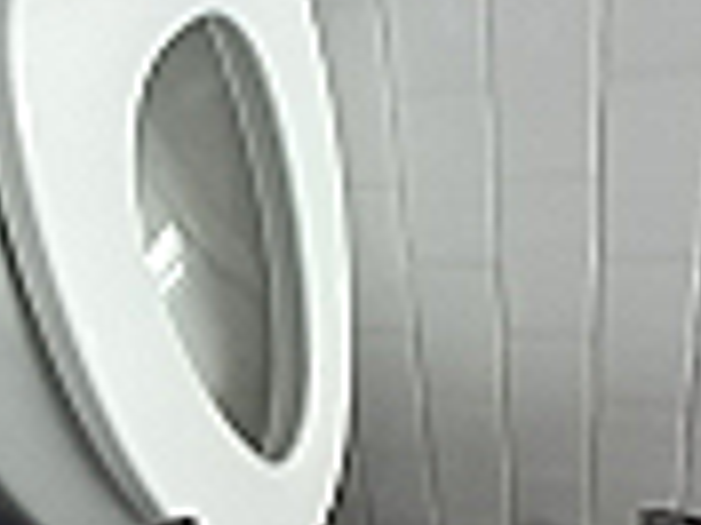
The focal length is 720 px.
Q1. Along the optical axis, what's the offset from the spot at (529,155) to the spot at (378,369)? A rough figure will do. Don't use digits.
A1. twelve centimetres

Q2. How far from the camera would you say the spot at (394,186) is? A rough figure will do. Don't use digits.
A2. sixty-four centimetres

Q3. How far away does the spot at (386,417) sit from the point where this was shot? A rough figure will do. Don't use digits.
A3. seventy-five centimetres

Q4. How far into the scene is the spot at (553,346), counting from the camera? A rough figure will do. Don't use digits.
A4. sixty-seven centimetres

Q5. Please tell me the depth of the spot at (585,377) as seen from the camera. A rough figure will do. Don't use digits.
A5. sixty-eight centimetres

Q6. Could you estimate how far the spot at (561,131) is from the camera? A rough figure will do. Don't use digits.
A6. fifty-nine centimetres

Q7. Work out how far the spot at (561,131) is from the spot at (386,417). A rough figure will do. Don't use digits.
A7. thirty-four centimetres

